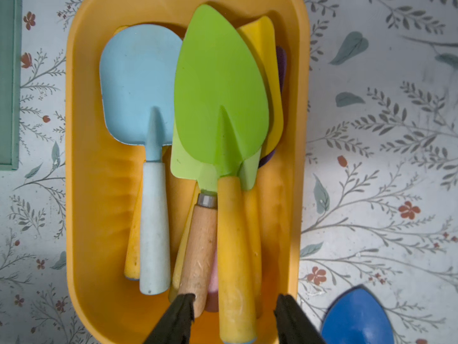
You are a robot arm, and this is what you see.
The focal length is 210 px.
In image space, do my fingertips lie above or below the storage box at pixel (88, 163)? The fingertips appear below the storage box at pixel (88, 163) in the camera image.
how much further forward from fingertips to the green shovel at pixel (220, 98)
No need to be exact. Roughly 11cm ahead of the tips.
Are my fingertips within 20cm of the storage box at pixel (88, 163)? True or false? true
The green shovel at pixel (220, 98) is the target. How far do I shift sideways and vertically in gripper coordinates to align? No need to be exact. Move 1cm left and 7cm up.
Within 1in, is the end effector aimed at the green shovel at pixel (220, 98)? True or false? false
